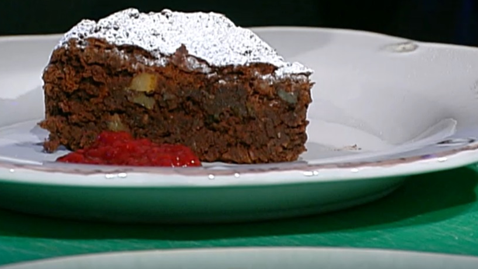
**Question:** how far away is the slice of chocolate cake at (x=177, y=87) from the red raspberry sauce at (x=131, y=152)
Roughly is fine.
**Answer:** Around 2 inches

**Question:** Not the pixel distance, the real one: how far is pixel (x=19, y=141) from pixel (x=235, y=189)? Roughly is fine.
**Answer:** Around 6 inches

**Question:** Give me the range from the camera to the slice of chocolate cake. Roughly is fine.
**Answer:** Around 21 inches

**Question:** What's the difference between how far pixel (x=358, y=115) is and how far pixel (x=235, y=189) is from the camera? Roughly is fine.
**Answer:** Around 6 inches

